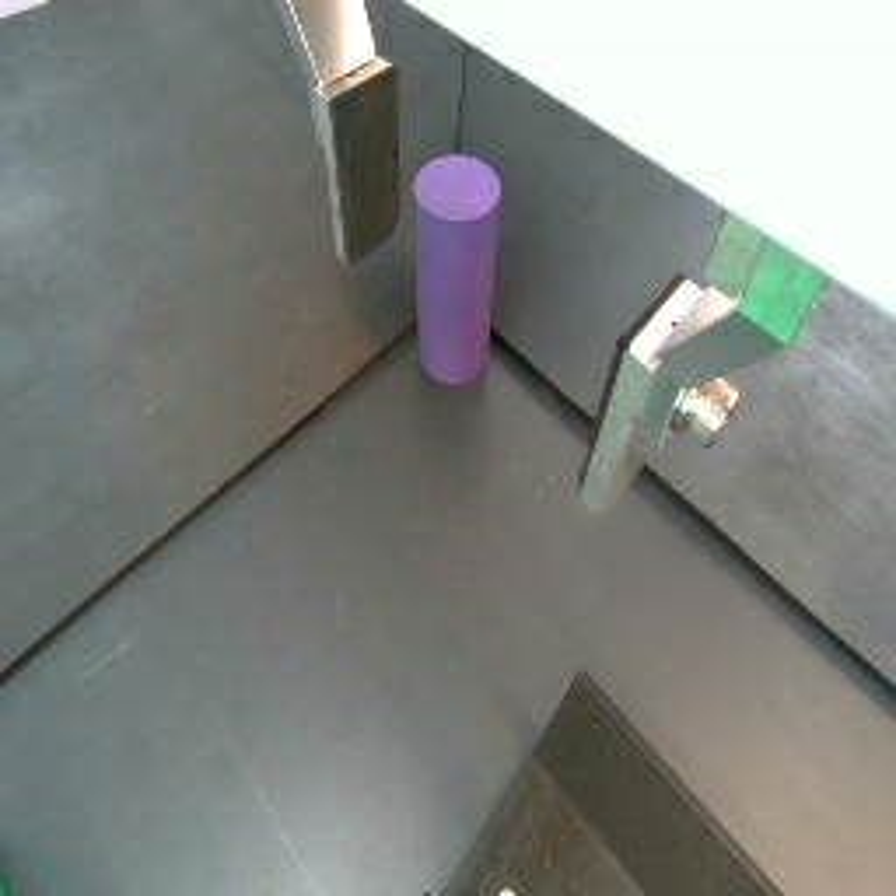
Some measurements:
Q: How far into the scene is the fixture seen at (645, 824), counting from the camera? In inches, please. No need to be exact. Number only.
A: 9
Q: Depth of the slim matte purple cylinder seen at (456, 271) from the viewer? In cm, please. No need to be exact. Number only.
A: 32
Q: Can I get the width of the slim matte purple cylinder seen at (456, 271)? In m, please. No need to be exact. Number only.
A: 0.04
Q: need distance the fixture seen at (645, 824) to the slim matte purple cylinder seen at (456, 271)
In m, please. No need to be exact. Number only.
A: 0.23
